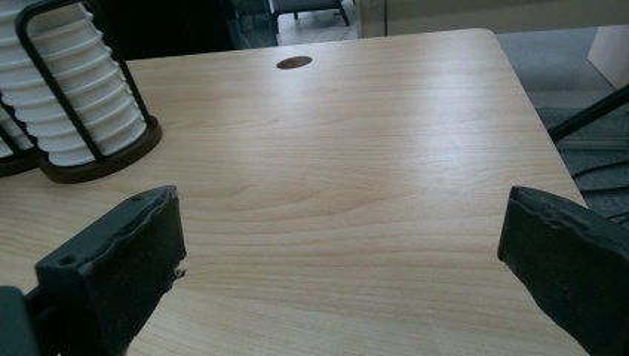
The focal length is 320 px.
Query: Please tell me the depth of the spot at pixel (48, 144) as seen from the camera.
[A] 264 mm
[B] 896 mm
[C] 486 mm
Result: A
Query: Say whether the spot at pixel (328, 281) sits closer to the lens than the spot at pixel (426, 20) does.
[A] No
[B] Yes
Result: B
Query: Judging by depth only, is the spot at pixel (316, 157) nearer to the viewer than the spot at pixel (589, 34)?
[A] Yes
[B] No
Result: A
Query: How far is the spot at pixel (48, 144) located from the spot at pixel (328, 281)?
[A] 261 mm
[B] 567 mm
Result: A
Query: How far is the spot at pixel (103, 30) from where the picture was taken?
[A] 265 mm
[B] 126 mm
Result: A
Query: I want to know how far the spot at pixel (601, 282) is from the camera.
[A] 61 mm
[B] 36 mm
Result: A
